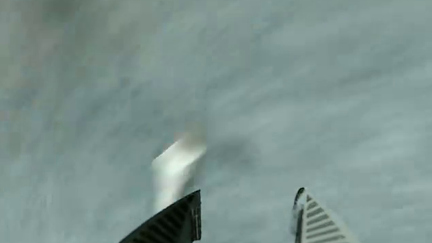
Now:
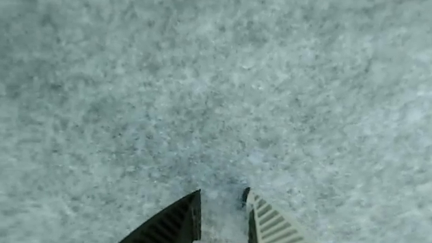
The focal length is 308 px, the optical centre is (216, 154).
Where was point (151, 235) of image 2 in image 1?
on the gripper
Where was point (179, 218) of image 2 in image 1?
on the gripper
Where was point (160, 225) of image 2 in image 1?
on the gripper
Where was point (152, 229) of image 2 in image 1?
on the gripper
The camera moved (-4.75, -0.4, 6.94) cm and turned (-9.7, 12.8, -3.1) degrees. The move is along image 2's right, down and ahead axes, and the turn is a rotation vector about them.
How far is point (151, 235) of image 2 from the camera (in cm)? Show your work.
Same point in image 1: it moves with the camera, so can't triangulate
Depth ≈ 10.0 cm
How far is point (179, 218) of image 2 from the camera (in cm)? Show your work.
Same point in image 1: it moves with the camera, so can't triangulate
Depth ≈ 11.0 cm
